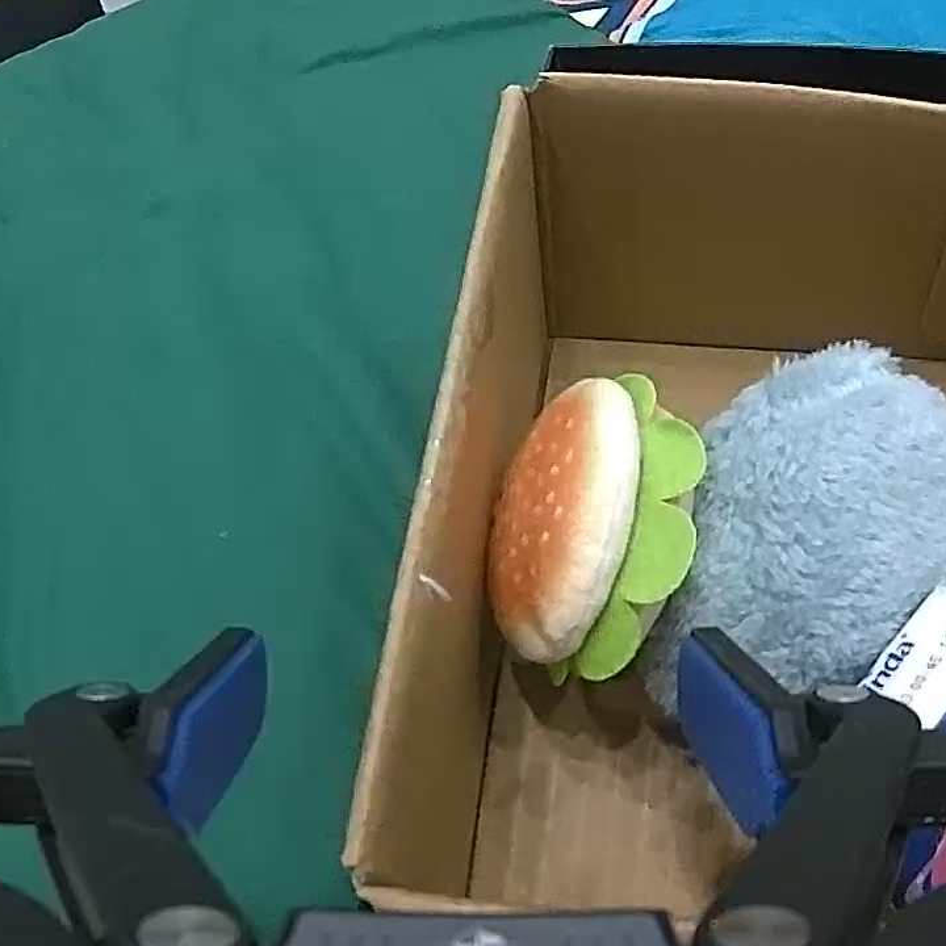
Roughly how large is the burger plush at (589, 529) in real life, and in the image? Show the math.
Physical size ≈ 5.5 cm
Edge pixels: (511, 648), (667, 412)
Size in pixels = √((667 - 511)² + (648 - 412)²) = 283 px
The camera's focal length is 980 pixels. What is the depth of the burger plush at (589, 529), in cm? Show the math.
Distance from the camera = focal length · physical size / size in pixels = 980 · 5.5 / 283 = 19.0 cm
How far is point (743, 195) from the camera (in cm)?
24.9
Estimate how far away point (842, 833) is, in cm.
7.1
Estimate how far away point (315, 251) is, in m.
0.37
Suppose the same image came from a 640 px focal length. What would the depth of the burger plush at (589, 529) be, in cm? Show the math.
Distance from the camera = focal length · physical size / size in pixels = 640 · 5.5 / 283 = 12.4 cm
